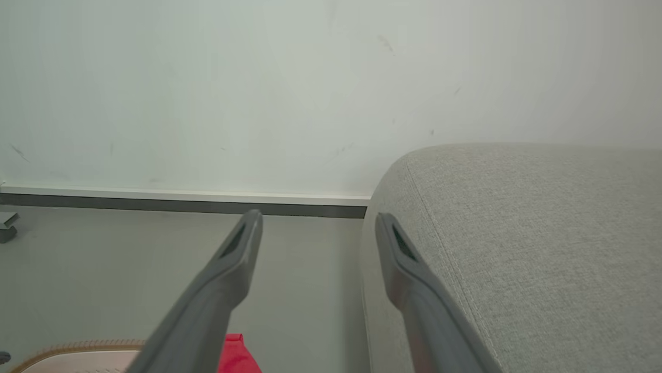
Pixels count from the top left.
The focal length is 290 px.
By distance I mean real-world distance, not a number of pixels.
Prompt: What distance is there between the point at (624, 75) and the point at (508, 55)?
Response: 0.264 m

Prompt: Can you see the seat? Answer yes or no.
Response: yes

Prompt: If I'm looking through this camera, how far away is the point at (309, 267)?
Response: 0.648 m

